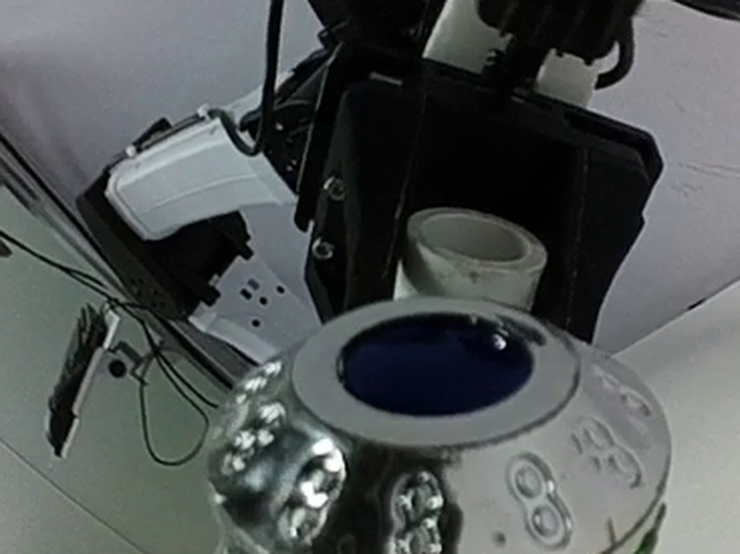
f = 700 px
[request] Distance from the spot at column 103, row 39 to the spot at column 218, row 73, in cm? Digits only.
[reply] 13
[request] checking depth order, the spot at column 297, row 57 or the spot at column 595, row 125 nearer the camera?
[reply] spot at column 595, row 125
[request] Would you say the spot at column 428, row 117 or the spot at column 634, row 73 is farther from the camera?
[reply] spot at column 634, row 73
[request] Please give distance of the spot at column 634, row 73 from the spot at column 109, row 156. (Unit: cm) Digits only.
[reply] 53
[request] Estimate the distance between the camera and the spot at column 218, row 73. (Unit: cm) Digits only.
[reply] 63
[request] Checking: how far is the spot at column 103, row 39 from my camera right now, in cm? Digits only.
[reply] 63
[request] How much distance separates the camera from the spot at column 109, row 156, in cm? Digits only.
[reply] 70
[request] The spot at column 595, row 125 and the spot at column 297, row 57: distance, in cm? Digits only.
[reply] 46
